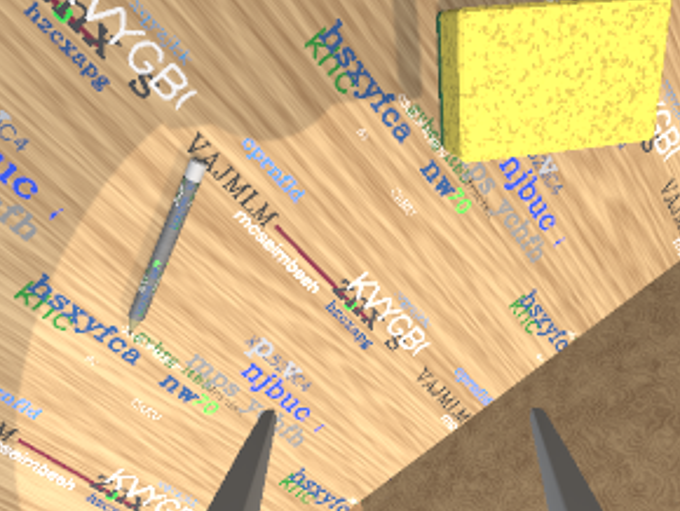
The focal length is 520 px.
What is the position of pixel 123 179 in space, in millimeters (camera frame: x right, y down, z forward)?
(-106, -38, 274)

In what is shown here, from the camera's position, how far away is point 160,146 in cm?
26.9

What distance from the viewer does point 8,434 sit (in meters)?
0.323

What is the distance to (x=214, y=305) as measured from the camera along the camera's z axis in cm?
30.5

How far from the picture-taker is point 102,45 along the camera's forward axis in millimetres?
250

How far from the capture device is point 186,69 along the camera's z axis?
25.7cm

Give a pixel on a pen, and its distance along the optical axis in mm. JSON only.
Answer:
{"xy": [167, 240], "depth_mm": 279}

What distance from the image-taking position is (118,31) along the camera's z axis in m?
0.249

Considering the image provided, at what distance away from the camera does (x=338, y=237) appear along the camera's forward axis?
0.297 m

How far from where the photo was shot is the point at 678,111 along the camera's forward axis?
0.944 ft

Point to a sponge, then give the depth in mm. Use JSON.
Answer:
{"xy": [549, 76], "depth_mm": 236}

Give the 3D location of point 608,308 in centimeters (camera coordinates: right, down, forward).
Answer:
(18.5, 3.6, 33.6)
